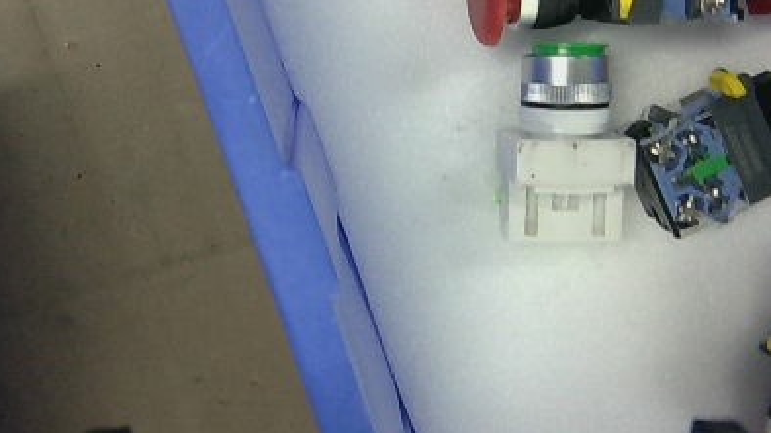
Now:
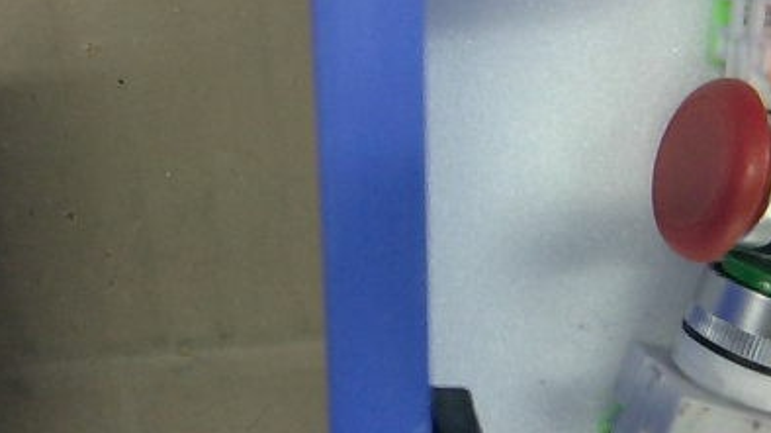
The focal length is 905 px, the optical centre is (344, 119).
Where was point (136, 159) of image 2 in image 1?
[120, 122]
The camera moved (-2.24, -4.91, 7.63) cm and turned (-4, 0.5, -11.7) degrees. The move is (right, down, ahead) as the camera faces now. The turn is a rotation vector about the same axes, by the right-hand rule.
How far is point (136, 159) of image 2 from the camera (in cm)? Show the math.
Match in image 1: (120, 122)
Lens distortion: small
Without the rotation = (120, 122) rotated by (4, -0.5, 11.7) degrees = (121, 12)
Parallax in y = 12 - 159 = -147 px
Pixels from centre = 12 - 119 = -107 px
Depth = (focal length · move down - pixels from centre · move ahead) / parallax = (905 · (-4.91) - (-107) · 7.63) / (-147) = (-4443.55 - (-816.41)) / (-147) = -3627.14 / (-147) = 24.7 cm
